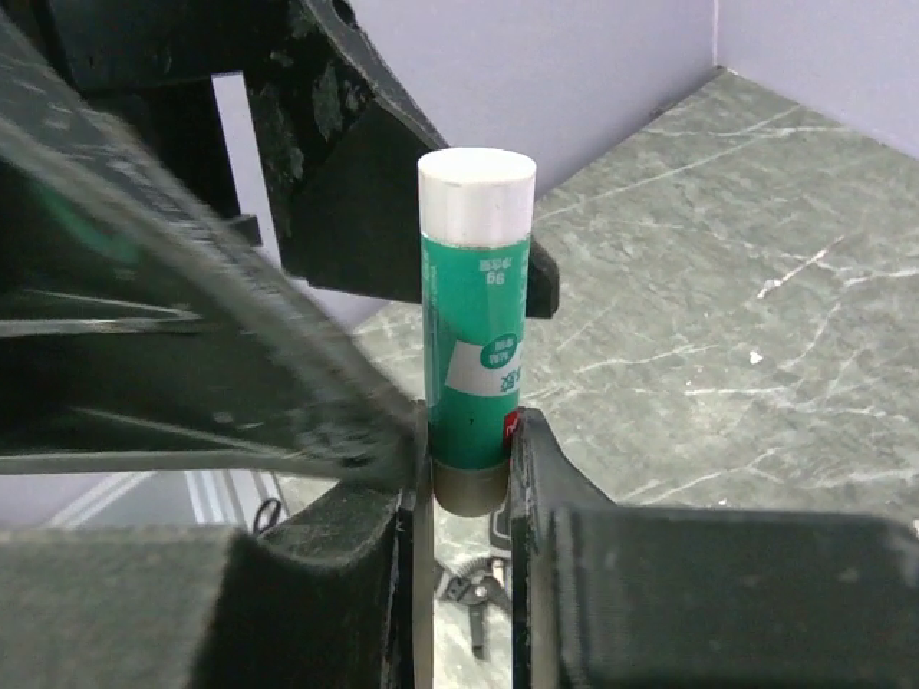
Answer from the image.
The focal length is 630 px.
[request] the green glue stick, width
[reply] about 18 mm
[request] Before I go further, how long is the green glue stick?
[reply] about 72 mm
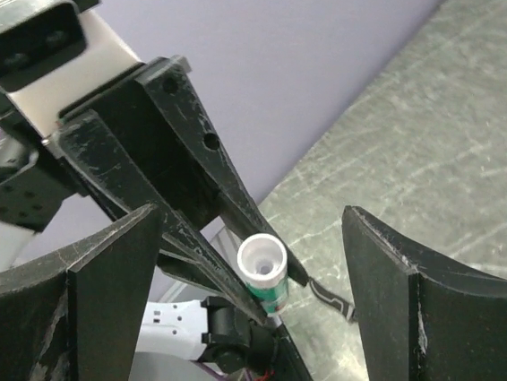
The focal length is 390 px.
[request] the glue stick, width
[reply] about 20 mm
